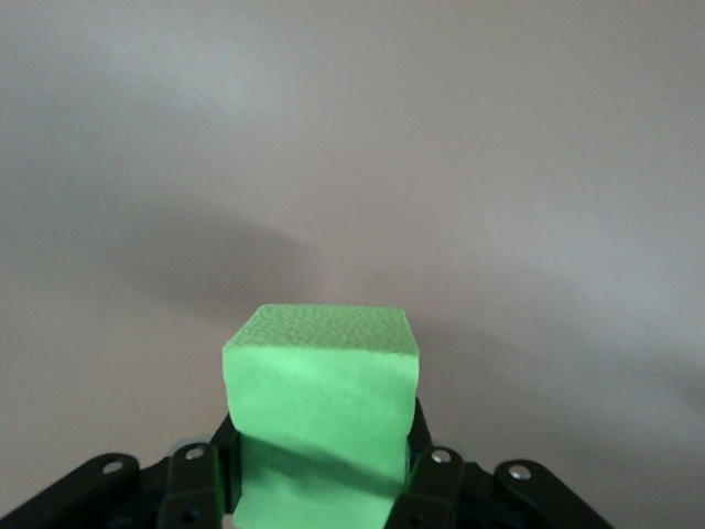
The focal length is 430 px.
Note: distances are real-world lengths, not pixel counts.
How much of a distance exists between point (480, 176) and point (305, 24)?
5.89 inches

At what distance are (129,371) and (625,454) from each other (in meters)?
0.371

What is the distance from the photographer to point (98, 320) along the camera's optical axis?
0.309 m

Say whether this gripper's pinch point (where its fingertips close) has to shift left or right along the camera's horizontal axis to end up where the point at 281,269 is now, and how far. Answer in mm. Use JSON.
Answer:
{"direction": "left", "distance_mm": 42}

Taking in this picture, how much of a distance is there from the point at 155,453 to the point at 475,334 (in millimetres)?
257

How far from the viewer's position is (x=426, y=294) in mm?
297

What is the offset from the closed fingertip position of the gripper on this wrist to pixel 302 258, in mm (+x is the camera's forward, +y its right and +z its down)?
(132, -27, -70)

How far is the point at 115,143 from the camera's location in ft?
0.945

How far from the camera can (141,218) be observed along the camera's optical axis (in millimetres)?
296

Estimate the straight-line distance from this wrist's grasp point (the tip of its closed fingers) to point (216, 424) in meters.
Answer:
0.189

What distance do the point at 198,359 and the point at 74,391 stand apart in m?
0.102

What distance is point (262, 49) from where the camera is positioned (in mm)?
274

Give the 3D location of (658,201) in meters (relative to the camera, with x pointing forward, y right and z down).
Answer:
(0.281, 0.200, -0.045)

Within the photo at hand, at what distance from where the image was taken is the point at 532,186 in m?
0.282

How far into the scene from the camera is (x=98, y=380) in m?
0.317

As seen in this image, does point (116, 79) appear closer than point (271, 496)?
No

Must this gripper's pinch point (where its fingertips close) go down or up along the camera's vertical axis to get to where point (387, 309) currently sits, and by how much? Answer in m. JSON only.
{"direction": "up", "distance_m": 0.046}

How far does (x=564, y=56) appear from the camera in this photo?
268 mm

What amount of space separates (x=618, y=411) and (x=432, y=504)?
0.928ft

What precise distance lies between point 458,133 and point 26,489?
1.386ft

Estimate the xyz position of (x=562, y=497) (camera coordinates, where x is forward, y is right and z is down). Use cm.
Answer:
(9.8, 4.8, 5.3)

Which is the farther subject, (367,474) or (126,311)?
(126,311)

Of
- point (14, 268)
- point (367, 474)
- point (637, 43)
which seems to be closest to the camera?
point (367, 474)

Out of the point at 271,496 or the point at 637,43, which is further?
the point at 637,43

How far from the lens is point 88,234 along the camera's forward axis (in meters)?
0.299

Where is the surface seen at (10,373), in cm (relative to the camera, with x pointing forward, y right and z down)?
(31.9, -26.0, 7.8)

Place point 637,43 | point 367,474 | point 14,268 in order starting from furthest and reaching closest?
point 14,268, point 637,43, point 367,474
